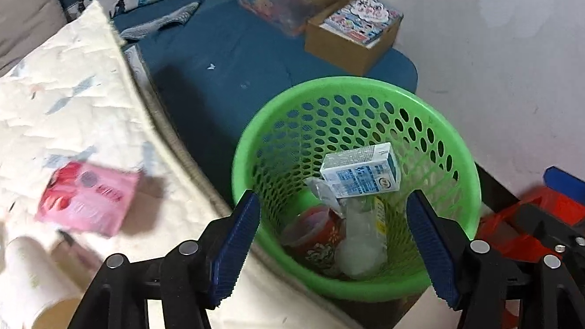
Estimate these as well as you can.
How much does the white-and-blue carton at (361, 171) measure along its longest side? 4.6 inches.
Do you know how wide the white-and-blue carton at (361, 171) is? 3.0 inches.
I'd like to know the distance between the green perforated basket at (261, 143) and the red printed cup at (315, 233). 6.0 inches.
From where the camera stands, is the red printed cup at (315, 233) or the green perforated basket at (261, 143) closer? The green perforated basket.
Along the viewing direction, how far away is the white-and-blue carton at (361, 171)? 15.1 inches.
